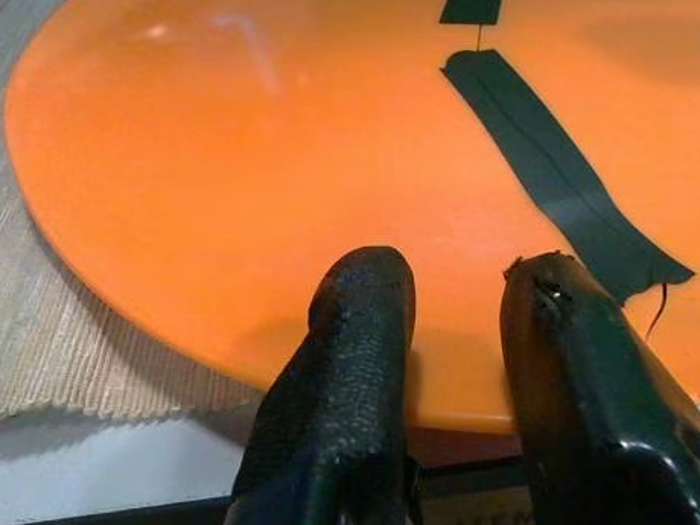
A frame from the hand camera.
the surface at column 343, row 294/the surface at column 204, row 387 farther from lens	The surface at column 204, row 387.
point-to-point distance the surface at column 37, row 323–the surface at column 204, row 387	5 cm.
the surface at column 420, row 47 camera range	18 cm.
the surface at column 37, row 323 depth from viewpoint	16 cm.
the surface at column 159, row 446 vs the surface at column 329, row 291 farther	The surface at column 159, row 446.
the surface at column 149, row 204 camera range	16 cm.
